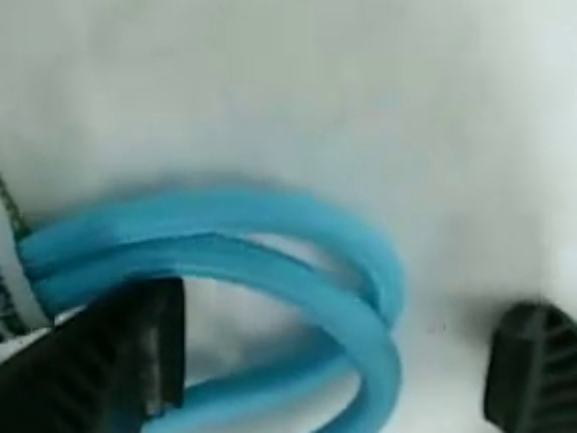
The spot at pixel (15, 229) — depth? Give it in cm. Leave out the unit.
13.3

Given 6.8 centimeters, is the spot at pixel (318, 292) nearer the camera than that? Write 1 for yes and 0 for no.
0

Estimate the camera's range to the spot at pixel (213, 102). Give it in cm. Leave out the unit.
12.7

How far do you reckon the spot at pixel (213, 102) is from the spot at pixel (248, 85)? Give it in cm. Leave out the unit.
0.5

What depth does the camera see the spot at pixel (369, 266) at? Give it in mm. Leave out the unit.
137

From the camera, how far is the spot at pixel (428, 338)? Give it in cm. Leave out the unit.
14.7

